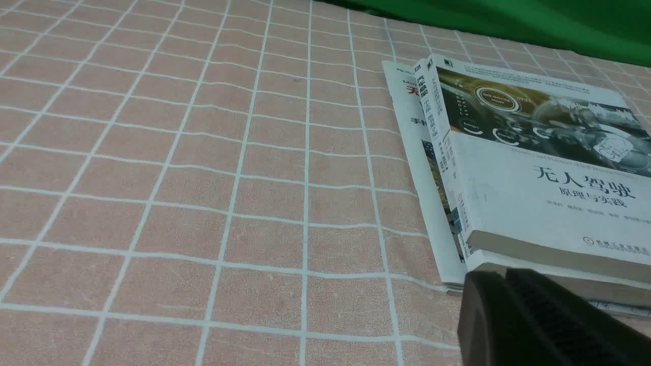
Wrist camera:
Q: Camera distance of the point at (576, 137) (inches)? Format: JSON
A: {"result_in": 15.5}
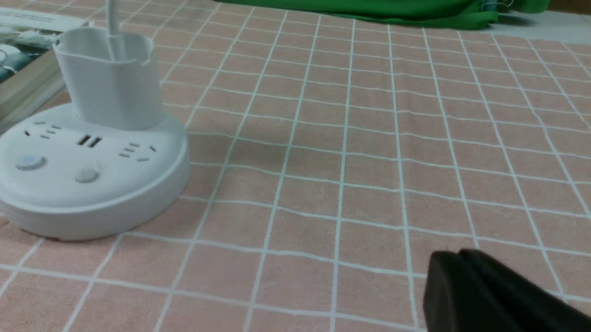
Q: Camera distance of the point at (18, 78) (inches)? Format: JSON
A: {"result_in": 15.1}
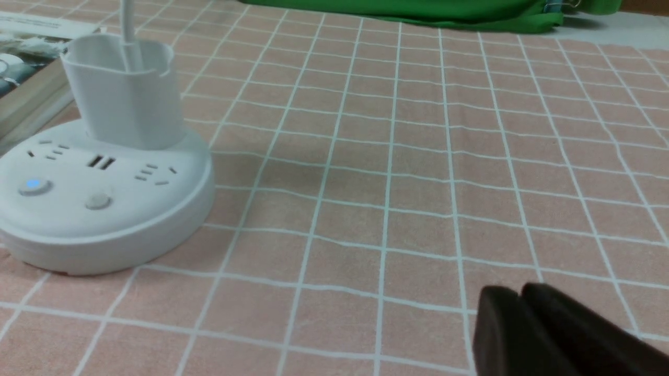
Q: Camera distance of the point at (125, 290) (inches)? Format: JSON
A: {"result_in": 10.7}
